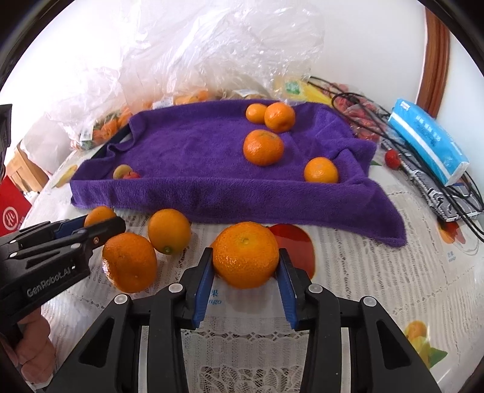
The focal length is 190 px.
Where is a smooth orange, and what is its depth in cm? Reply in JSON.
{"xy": [246, 248], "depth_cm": 10.0}
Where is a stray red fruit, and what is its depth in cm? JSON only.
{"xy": [392, 160], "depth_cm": 19.1}
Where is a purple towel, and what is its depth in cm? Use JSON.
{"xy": [185, 150], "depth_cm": 23.0}
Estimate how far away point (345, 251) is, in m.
0.130
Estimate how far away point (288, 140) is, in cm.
22.5
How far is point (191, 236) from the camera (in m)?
0.148
